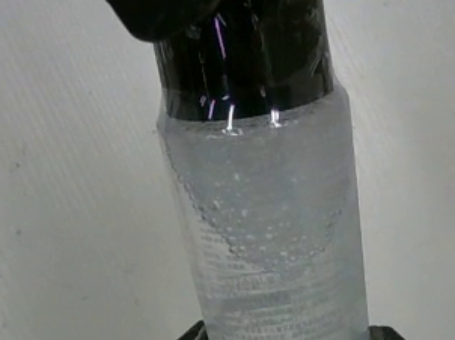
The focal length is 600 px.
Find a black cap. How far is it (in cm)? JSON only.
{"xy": [256, 59], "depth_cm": 9.3}
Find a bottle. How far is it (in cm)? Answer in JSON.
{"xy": [256, 119], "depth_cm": 9.5}
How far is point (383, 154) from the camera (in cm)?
33.8
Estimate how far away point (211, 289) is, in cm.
11.1
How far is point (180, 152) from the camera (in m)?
0.100
